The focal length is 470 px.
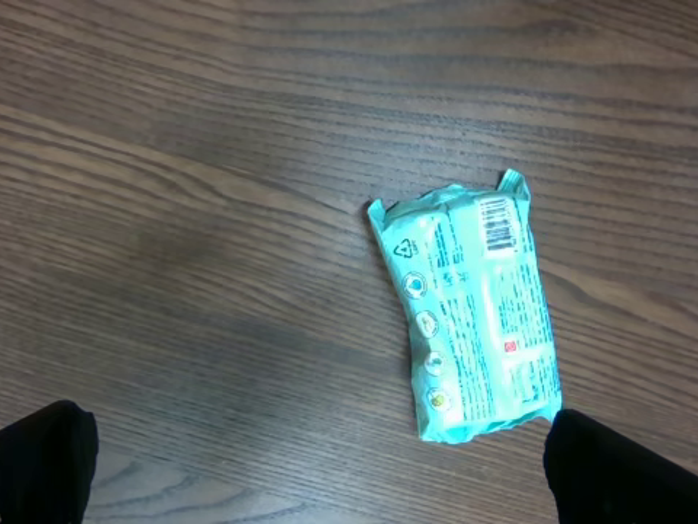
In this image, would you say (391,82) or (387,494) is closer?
(391,82)

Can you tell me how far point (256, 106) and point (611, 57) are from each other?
18.3 cm

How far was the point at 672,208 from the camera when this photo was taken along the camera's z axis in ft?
0.86

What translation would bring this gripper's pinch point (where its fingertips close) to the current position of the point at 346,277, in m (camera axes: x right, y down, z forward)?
(0.006, -0.026, 0.152)

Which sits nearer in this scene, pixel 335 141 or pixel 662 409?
pixel 335 141

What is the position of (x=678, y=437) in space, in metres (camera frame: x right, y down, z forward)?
(0.185, 0.099, 0.277)

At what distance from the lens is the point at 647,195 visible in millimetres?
259

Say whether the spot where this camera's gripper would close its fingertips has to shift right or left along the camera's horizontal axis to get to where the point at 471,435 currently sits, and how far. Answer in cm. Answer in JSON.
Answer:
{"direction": "right", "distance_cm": 6.7}

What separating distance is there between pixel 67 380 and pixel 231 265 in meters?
0.11

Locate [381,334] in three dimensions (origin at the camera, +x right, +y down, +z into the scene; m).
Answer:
(0.017, 0.038, 0.252)

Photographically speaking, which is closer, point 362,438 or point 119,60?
point 119,60

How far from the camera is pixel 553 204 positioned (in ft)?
0.83

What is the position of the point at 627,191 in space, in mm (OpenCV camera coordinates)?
(146, -37, 258)

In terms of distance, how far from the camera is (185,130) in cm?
23.0

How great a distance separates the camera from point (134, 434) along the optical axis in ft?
0.80

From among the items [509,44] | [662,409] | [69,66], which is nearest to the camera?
[69,66]

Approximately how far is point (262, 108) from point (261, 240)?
0.217 feet

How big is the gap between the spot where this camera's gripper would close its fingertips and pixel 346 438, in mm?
173

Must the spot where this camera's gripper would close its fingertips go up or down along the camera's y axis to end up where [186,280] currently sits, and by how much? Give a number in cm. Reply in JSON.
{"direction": "up", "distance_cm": 2.5}

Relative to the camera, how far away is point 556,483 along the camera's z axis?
0.10m

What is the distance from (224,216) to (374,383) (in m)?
0.12

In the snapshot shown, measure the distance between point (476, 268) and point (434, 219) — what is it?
0.101ft

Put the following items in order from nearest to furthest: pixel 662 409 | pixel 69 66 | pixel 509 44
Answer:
pixel 69 66
pixel 509 44
pixel 662 409

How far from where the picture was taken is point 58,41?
21.9 cm

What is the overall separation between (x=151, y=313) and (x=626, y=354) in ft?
0.84

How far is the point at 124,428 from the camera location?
0.24m

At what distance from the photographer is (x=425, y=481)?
26.4cm
